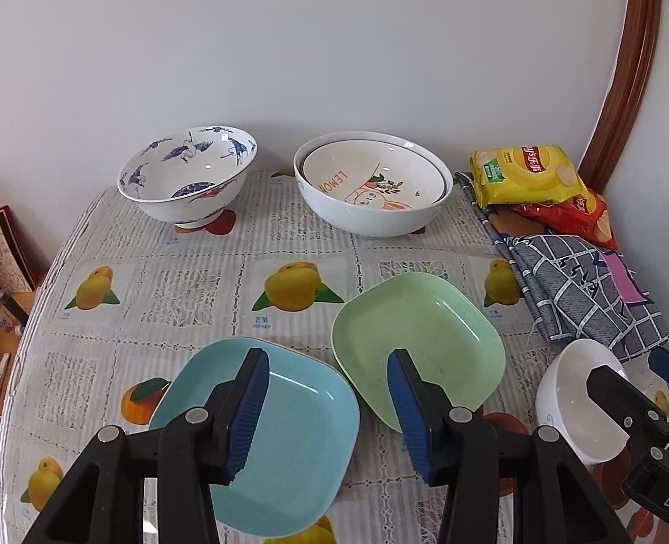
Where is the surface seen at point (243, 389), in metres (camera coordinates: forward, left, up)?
(0.086, 0.027, -0.035)

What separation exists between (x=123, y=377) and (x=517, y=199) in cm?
52.8

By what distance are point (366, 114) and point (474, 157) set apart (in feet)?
0.599

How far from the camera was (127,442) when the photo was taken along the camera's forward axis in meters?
0.060

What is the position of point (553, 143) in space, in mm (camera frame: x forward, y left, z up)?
(466, -437, 258)

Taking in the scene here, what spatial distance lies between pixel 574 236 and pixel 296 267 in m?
0.406

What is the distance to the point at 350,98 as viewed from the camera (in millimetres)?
402

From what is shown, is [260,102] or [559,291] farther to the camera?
[260,102]

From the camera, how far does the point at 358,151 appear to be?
0.426 meters

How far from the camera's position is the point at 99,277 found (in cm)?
29.9

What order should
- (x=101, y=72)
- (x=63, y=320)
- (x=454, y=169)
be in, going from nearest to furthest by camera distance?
(x=63, y=320) → (x=101, y=72) → (x=454, y=169)

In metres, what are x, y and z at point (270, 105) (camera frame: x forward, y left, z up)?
(0.394, 0.090, 0.240)

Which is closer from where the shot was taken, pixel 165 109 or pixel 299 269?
pixel 299 269

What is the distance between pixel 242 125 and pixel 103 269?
280mm

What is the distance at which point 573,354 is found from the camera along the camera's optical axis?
226 mm

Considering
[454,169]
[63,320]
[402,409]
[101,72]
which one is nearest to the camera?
[402,409]

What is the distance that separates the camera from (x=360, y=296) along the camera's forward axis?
277mm

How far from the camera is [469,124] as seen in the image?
0.441 metres

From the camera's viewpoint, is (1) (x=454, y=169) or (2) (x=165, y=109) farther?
(1) (x=454, y=169)

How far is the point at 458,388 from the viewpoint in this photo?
250mm

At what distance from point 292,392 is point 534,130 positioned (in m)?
0.587

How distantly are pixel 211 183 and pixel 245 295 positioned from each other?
0.651 feet

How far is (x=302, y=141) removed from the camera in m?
0.441
